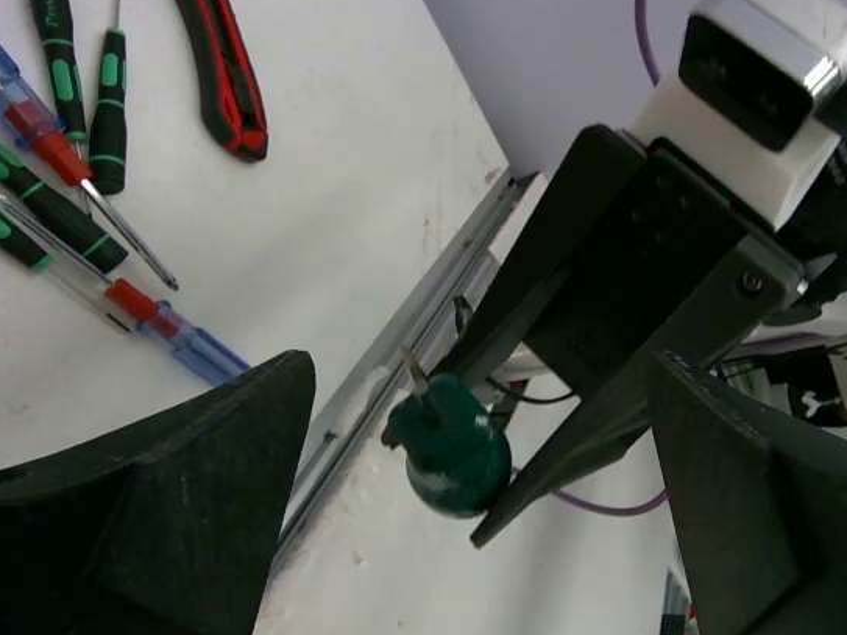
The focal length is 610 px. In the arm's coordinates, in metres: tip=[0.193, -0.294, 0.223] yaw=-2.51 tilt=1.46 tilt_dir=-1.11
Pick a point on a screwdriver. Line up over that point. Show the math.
Screwdriver: at (108, 144)
Spot straight below the gripper: (56, 473)
Offset right in the image ≈ -0.031 m (measured in the arm's xy plane; from this camera angle, the point appears right of the landing spot)
Offset up in the image ≈ 0.158 m
Image right, in the arm's axes = (cos(yaw), sin(yaw)) = (cos(-2.51), sin(-2.51)) = (-0.807, -0.590)
Image up, in the arm's axes = (-sin(yaw), cos(yaw)) = (0.590, -0.807)
Move = offset right × image right + offset up × image up = -0.031 × (-0.807, -0.590) + 0.158 × (0.590, -0.807) = (0.118, -0.109) m
Goal = tip + move = (0.193, -0.294) + (0.118, -0.109) = (0.311, -0.403) m
Length of the move = √(0.118² + (-0.109)²) = 0.161 m
Lined up before moving (within 0.02 m)? 0.161 ≥ 0.02, so no
